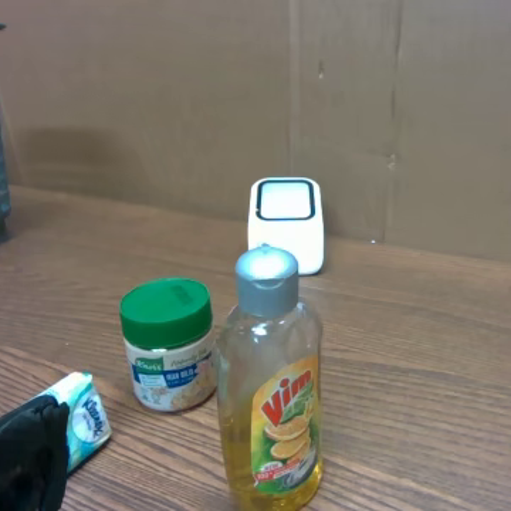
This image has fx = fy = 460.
**Question:** The gripper should back off from the yellow bottle; which way should it move sideways?
**Answer:** right

**Question:** What horizontal direction, left or right, takes the yellow bottle to the green-lidded jar in this picture?
**Answer:** left

